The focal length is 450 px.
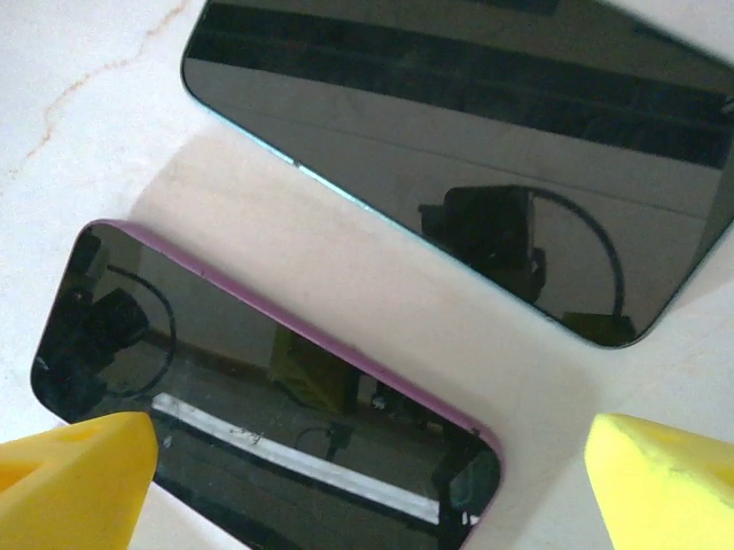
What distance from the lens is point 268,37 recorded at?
0.407 feet

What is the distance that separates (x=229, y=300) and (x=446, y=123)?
0.080 metres

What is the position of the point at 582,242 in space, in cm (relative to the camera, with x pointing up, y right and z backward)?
(0.8, 5.4, -11.1)

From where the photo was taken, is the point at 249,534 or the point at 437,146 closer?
the point at 437,146

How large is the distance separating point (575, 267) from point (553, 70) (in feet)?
0.159

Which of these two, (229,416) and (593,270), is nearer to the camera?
(593,270)

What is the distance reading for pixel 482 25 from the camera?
0.365ft

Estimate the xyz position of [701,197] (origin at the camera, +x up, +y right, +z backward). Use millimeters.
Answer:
(18, 79, -104)

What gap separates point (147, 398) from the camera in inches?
5.72

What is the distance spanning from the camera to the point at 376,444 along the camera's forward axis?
0.424ft

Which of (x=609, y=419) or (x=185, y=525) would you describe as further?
(x=185, y=525)

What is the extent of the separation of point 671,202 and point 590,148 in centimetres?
2.3

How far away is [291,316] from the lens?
0.453 ft

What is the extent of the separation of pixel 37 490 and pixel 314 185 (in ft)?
0.316

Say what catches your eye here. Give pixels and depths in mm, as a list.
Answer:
- purple-rimmed phone (264, 401): 136 mm
- teal-rimmed phone (458, 149): 116 mm

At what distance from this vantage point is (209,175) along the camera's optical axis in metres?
0.142

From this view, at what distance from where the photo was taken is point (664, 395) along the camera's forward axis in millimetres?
116

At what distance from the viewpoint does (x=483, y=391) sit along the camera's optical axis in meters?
0.127
